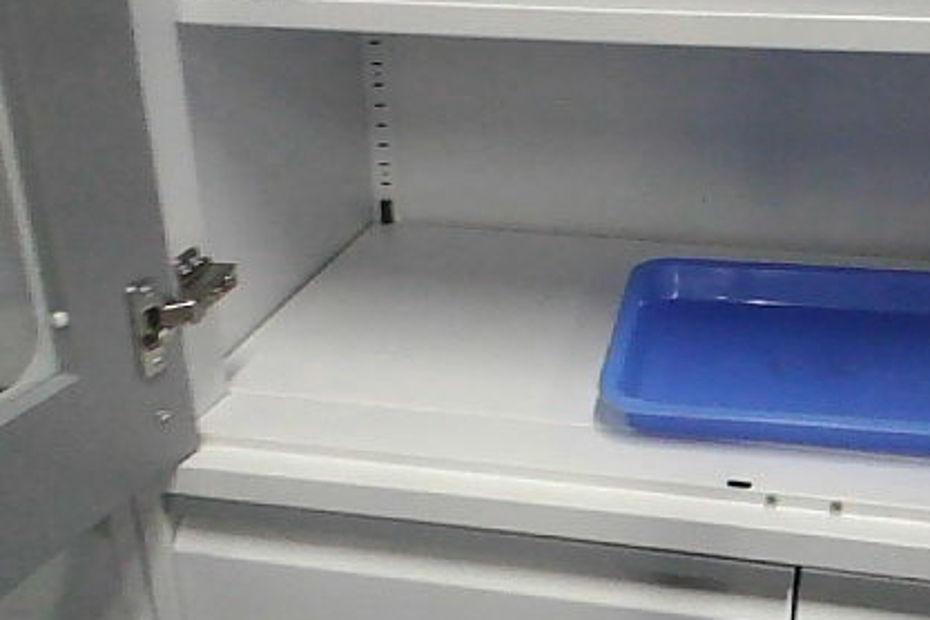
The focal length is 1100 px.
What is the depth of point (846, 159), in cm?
102.6
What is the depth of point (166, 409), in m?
0.70
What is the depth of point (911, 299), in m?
0.92
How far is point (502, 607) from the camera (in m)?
0.75
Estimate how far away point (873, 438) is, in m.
0.73
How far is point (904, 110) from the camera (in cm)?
99.7
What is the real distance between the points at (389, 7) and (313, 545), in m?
0.36
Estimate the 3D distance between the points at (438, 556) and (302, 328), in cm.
25.4
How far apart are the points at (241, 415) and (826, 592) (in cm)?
41.7
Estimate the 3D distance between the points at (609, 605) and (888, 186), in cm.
51.1
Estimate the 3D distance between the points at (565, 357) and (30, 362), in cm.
37.5
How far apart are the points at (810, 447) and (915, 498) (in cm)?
8.1
